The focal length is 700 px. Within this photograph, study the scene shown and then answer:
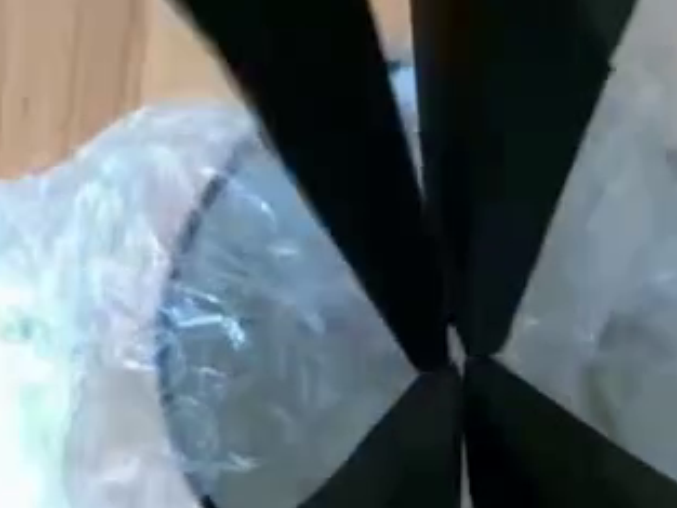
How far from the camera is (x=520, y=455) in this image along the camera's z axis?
0.239ft

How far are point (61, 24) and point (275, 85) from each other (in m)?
0.182

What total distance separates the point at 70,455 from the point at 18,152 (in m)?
0.089

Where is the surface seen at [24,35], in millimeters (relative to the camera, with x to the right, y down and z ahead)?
(-91, -63, 214)

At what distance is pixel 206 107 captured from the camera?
206 mm

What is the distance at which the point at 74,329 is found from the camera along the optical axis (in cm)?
20.0

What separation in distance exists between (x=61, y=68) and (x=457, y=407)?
0.174 metres

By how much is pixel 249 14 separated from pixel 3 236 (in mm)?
180

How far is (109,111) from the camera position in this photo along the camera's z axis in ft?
0.692

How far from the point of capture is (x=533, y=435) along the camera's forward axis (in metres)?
0.076

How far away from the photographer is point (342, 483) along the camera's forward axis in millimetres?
66

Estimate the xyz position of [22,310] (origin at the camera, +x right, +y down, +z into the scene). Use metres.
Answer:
(-0.087, 0.016, 0.201)

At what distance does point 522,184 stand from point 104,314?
0.525 ft

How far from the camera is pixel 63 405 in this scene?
201mm

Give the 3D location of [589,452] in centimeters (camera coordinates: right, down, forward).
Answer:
(2.6, 2.1, 7.1)

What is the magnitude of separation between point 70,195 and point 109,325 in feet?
0.135

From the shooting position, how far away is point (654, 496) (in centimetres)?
6.1

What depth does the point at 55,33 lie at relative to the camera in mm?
213
